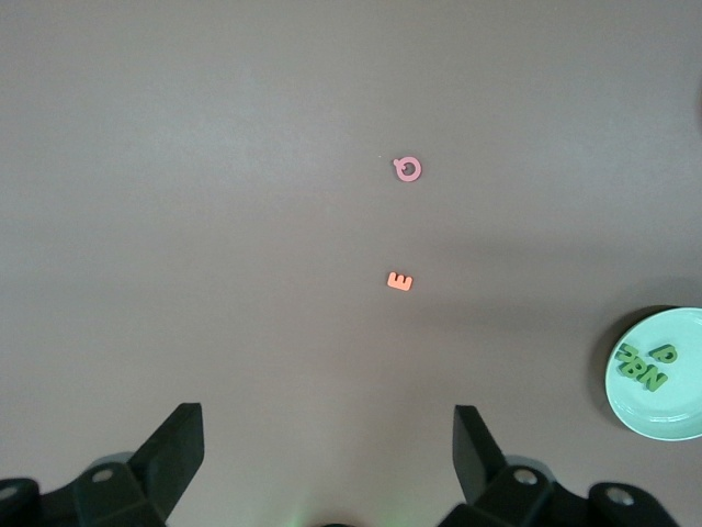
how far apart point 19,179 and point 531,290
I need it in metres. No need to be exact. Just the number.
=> 0.76
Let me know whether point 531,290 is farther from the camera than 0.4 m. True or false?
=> True
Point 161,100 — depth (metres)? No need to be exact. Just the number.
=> 0.58
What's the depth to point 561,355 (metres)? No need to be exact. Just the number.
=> 0.62
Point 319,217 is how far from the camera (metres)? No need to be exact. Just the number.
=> 0.60
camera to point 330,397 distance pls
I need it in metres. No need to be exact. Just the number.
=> 0.65
